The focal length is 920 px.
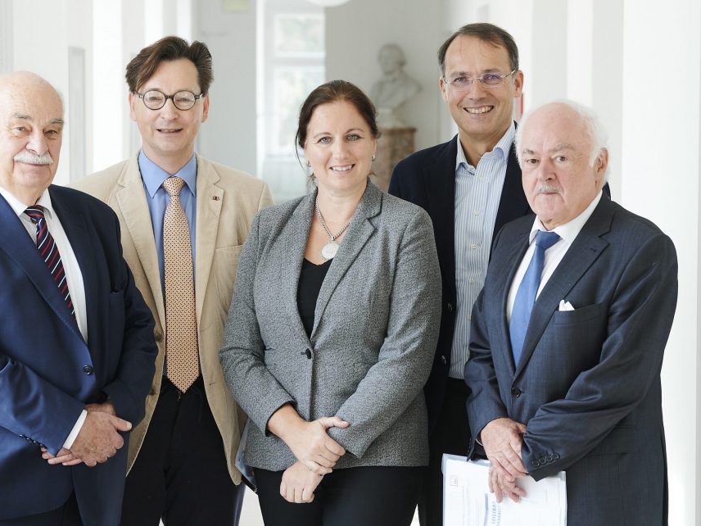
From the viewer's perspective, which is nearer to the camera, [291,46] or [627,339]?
[627,339]

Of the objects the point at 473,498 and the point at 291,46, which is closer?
the point at 473,498

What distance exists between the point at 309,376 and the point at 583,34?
4.47m

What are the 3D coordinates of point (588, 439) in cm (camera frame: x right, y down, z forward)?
(60, 44, 232)

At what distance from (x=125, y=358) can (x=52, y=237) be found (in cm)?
40

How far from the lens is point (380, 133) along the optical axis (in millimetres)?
2974

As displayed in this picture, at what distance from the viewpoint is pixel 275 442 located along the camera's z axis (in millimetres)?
2722

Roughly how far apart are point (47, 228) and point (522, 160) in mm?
1310

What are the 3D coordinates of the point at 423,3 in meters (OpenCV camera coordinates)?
(1.23, -4.35, 15.47)

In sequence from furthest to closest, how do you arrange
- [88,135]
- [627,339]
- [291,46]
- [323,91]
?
[291,46] → [88,135] → [323,91] → [627,339]

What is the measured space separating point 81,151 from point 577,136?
578 centimetres

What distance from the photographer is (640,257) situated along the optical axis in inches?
91.7

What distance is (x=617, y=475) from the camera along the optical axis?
236cm

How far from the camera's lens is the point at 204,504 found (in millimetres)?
2951

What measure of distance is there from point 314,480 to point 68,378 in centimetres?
73

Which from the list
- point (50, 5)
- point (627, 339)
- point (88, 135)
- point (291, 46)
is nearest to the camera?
point (627, 339)

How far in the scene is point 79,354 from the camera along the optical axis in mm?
2467

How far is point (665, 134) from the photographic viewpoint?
3.82 metres

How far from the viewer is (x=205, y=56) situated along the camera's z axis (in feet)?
10.1

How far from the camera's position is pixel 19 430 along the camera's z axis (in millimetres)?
2319

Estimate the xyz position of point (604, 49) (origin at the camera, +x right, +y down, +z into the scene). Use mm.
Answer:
(1673, -1403, 6061)

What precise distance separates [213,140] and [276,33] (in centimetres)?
402
